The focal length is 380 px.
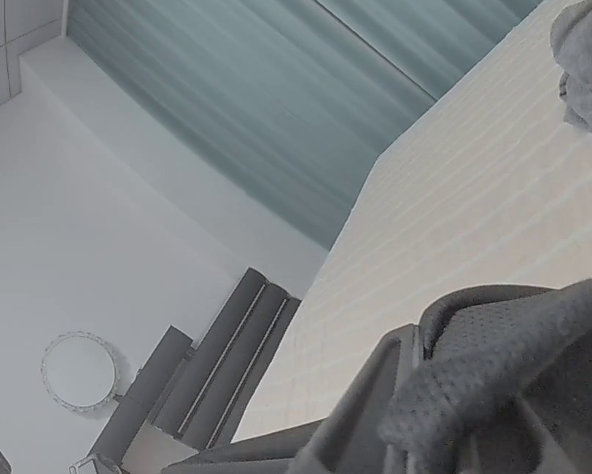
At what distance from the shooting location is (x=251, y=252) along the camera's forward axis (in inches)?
113.44

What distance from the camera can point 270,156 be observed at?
2599mm

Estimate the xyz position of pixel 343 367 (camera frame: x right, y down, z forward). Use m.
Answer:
(0.080, 0.249, 0.726)

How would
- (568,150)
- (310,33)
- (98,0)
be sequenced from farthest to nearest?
1. (98,0)
2. (310,33)
3. (568,150)

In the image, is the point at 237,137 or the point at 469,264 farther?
the point at 237,137

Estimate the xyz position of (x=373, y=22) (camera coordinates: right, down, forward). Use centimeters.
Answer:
(32.6, -100.1, 157.6)

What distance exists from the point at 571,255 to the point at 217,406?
2392mm

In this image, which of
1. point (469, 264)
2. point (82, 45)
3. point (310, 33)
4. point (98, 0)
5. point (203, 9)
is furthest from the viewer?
point (82, 45)

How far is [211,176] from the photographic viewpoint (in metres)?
2.949

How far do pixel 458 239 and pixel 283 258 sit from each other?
7.883 feet

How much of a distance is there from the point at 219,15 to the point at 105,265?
1.860 m

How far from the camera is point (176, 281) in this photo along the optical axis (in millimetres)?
2913

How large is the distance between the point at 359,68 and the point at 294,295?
5.643 ft

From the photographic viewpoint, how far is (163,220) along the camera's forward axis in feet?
9.653

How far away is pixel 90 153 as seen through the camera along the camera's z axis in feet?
9.254

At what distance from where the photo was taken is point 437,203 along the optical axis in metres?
0.783

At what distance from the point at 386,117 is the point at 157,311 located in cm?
205.5

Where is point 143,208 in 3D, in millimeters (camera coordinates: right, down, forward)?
(-1168, -174, 2968)

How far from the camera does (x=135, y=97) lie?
9.418 feet

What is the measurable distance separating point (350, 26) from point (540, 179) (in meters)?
1.516

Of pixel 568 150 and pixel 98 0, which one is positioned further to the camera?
pixel 98 0

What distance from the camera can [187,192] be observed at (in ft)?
9.277

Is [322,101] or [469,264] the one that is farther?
[322,101]
